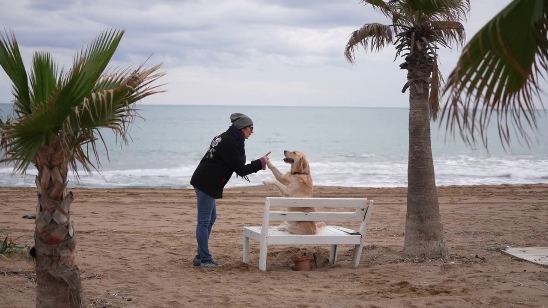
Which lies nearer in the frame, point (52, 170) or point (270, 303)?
point (52, 170)

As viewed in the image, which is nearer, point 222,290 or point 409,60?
point 222,290

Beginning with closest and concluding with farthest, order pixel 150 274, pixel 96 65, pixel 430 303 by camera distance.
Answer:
1. pixel 96 65
2. pixel 430 303
3. pixel 150 274

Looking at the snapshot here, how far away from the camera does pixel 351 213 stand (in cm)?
660

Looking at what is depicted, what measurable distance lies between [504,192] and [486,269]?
981 centimetres

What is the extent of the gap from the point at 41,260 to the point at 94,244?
3.80 metres

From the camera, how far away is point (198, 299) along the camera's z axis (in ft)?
16.4

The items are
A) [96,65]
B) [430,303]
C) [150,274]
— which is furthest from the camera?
[150,274]

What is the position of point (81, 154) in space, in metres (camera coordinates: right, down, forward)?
(-1.58, 0.01, 4.24)

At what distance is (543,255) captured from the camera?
6.59m

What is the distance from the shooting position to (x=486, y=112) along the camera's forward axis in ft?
9.56

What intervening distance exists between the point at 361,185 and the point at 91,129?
612 inches

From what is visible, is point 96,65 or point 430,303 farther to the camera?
point 430,303

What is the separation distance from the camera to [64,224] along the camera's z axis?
3967 millimetres

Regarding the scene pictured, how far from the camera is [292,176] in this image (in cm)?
677

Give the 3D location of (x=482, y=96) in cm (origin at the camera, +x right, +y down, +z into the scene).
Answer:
(119, -33, 295)

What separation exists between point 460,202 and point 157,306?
33.9 ft

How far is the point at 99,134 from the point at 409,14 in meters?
4.21

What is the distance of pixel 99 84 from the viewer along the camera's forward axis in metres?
3.98

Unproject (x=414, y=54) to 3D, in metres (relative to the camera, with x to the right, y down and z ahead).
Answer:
(1.80, -1.28, 6.62)

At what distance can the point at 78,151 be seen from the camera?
13.8 ft

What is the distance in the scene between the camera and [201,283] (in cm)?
559

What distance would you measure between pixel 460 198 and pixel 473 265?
803cm
